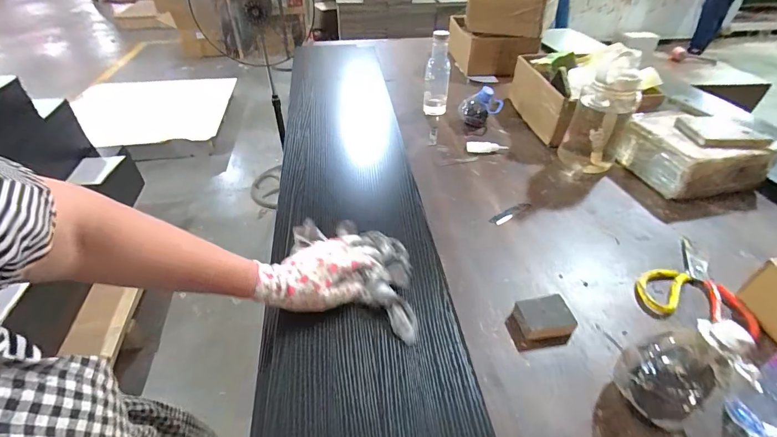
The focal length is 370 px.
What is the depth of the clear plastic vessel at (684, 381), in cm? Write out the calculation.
Endpoints: (631, 405), (743, 327)
Physical span ≈ 14.6 cm
Span in the image = √((743 - 631)² + (405 - 327)²) = 136 px
Distance from the camera = focal length · physical span / span in the image = 370 · 14.6 / 136 = 39.7 cm
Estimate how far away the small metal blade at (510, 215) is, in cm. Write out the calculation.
Endpoints: (492, 223), (529, 203)
Physical span ≈ 8.3 cm
Span in the image = √((529 - 492)² + (223 - 203)²) = 42 px
Distance from the camera = focal length · physical span / span in the image = 370 · 8.3 / 42 = 73.1 cm
